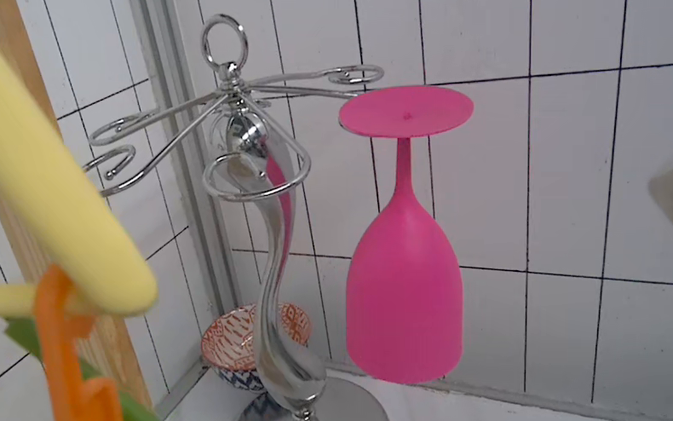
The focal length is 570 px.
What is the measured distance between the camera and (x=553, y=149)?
49.5cm

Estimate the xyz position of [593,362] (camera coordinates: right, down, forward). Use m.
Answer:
(0.225, 0.132, 0.553)

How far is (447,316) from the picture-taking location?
382mm

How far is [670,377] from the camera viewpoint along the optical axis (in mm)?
533

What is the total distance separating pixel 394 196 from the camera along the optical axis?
1.208 feet

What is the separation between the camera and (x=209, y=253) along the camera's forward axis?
661 millimetres

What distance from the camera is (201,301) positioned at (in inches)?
26.15

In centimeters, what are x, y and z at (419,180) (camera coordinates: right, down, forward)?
(7.0, -2.2, 54.7)

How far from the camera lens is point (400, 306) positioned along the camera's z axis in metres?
0.374

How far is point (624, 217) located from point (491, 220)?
97mm

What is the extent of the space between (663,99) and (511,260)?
0.160 metres

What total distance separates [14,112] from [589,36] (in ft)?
1.505

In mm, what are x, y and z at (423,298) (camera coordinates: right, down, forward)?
(52, 54, 372)

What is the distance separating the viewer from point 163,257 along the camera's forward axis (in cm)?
60.0

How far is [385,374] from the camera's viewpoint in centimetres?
38.7

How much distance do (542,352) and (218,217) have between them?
358 millimetres
